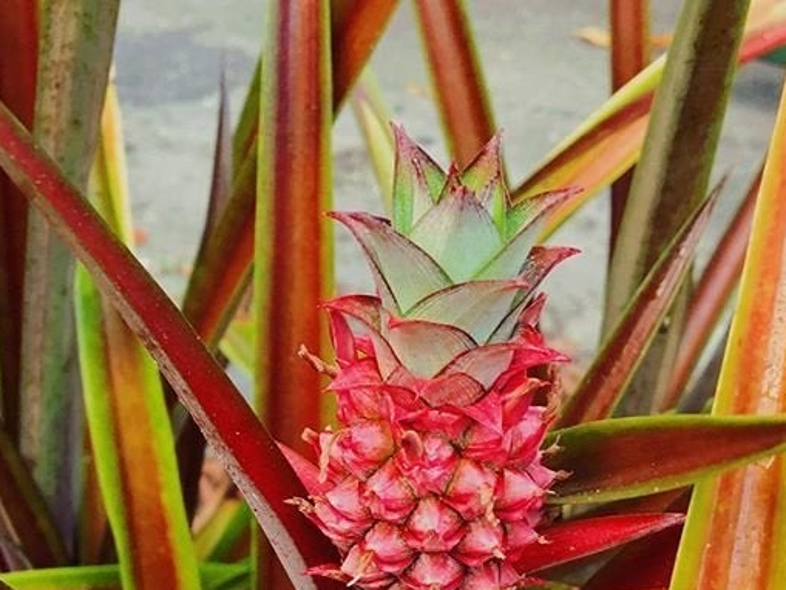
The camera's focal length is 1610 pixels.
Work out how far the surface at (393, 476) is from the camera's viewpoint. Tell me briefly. About 525 millimeters from the camera.
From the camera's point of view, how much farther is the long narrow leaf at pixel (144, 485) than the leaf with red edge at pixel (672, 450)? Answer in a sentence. My estimate is 269 millimeters.
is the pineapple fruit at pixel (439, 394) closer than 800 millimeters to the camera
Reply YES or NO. YES
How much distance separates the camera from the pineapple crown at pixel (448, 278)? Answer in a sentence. It's 502 millimeters away.
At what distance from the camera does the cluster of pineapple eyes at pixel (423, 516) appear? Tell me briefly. 524 millimeters, roughly.
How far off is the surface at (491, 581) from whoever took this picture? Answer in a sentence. The depth is 542 millimeters.
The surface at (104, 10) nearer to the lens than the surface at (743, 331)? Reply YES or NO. NO
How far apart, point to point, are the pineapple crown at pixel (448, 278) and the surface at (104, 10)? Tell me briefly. 302 millimeters or so.
